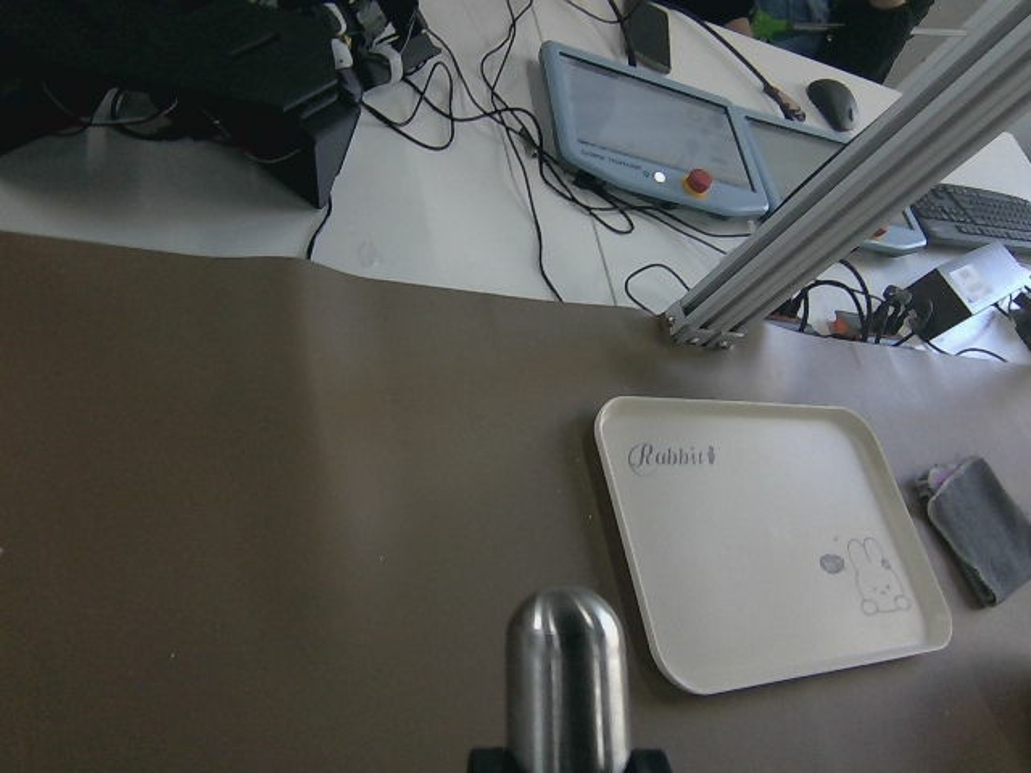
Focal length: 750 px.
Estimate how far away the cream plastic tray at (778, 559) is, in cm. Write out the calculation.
Actual size ≈ 21.7 cm
Edges: (741, 403), (810, 673)
Apparent size = sqrt((810 - 741)^2 + (673 - 403)^2) = 279 px
Distance = focal length * actual size / apparent size = 750 * 21.7 / 279 = 58.3 cm
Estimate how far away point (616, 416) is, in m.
0.576
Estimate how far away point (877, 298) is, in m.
1.019
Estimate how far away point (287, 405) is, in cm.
46.6
